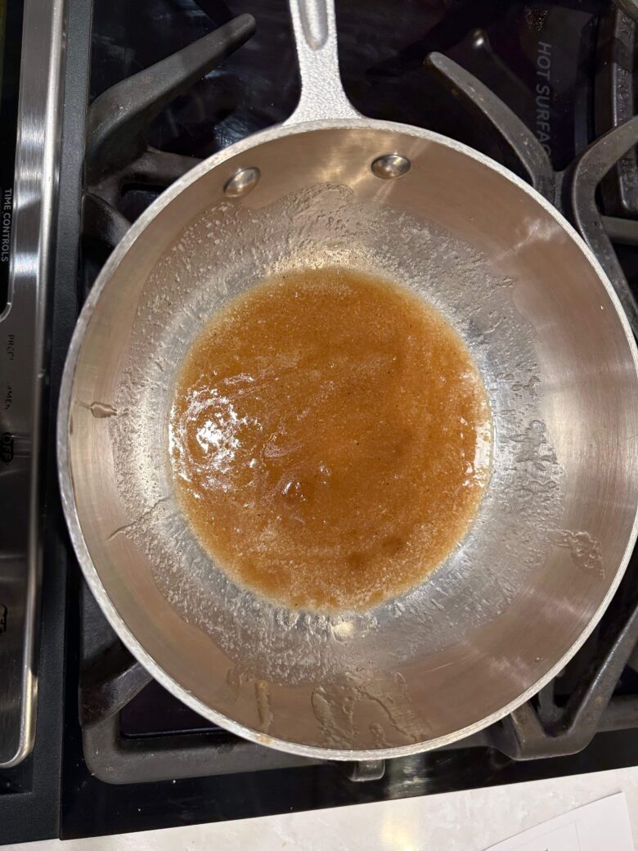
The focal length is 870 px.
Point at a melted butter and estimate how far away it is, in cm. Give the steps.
Pixel: (330, 439)
Opposite edges: (320, 271), (338, 608)
Apparent size = √((338 − 320)² + (608 − 271)²) = 337 px
Physical size ≈ 13.3 cm
Distance = focal length × physical size ÷ apparent size = 870 × 13.3 ÷ 337 = 34.3 cm
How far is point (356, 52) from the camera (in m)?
0.32
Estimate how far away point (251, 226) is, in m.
0.33
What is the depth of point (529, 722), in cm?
30.0
